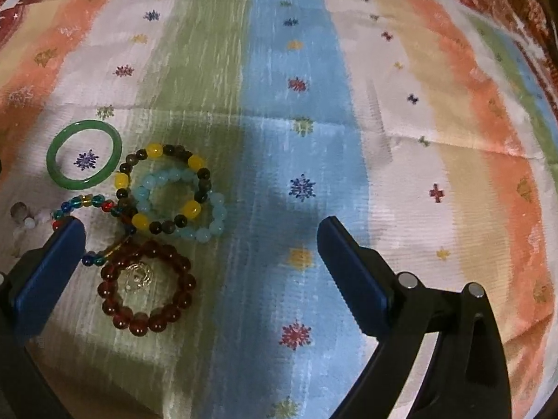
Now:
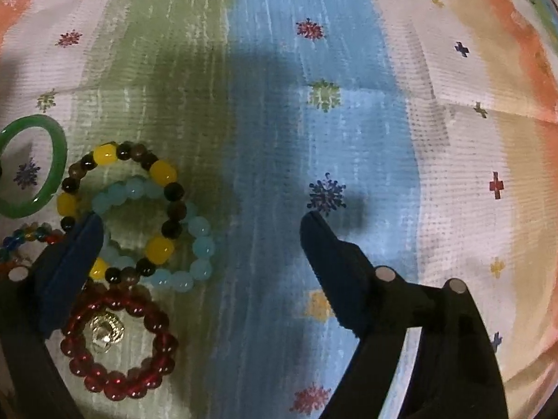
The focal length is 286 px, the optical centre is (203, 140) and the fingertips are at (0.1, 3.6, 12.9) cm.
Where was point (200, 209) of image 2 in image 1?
[218, 189]
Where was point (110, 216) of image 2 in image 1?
[154, 191]
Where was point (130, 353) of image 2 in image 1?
[155, 295]
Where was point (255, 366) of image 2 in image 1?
[252, 303]
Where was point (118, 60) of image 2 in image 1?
[164, 91]
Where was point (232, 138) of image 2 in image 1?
[241, 148]
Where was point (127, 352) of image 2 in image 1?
[153, 294]
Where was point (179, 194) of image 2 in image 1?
[207, 175]
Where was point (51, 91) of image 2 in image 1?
[109, 106]
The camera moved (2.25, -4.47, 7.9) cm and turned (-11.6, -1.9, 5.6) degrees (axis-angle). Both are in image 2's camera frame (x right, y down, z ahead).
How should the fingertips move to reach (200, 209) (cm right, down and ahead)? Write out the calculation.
In image 1: (218, 189)
Lens distortion: small
With the camera's turn undone = (218, 189) rotated by (11.6, 1.9, -5.6) degrees = (229, 129)
Parallax in y = 129 − 209 = -80 px
Pixels from centre = 129 − 140 = -11 px
Depth = (focal length × move down − pixels from centre × move ahead) ÷ parallax = (286 × (-4.47) − (-11) × 7.9) ÷ (-80) = (-1278.42 − (-86.9)) ÷ (-80) = -1191.52 ÷ (-80) = 14.9 cm
Right of the camera = (x − centre x) × depth ÷ focal length = (200 − 203) × 14.9 ÷ 286 = -0.2 cm
Down from the camera = (y − centre y) × depth ÷ focal length = (209 − 140) × 14.9 ÷ 286 = 3.6 cm
From the fingertips = (right, down, depth) − fingertips = (-0.2, 3.6, 14.9) − (0.1, 3.6, 12.9) = (-0.3, 0.0, 2.0) cm
Between the fingers? no
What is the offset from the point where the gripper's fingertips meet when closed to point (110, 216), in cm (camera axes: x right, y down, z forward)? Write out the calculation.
In image 1: (154, 191)
Lens distortion: small
With the camera's turn undone = (154, 191) rotated by (11.6, 1.9, -5.6) degrees = (167, 137)
Parallax in y = 137 − 216 = -79 px
Pixels from centre = 137 − 140 = -3 px
Depth = (focal length × move down − pixels from centre × move ahead) ÷ parallax = (286 × (-4.47) − (-3) × 7.9) ÷ (-79) = (-1278.42 − (-23.7)) ÷ (-79) = -1254.72 ÷ (-79) = 15.9 cm
Right of the camera ≈ -5.5 cm
Down from the camera ≈ 4.5 cm
From the fingertips = (right, down, depth) − fingertips = (-5.5, 4.5, 15.9) − (0.1, 3.6, 12.9) = (-5.6, 0.9, 3.0) cm
Between the fingers? no
